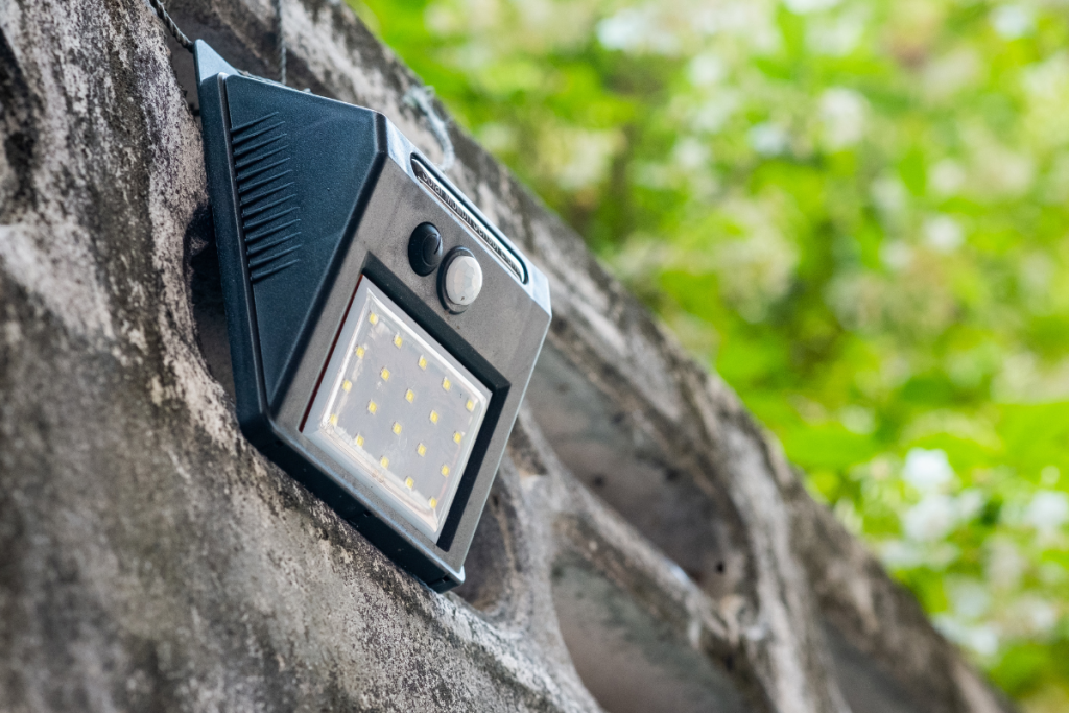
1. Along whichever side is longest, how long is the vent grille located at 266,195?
0.037 meters
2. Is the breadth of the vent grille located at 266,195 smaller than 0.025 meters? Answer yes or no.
Yes
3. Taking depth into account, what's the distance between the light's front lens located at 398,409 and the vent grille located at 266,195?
0.060 meters
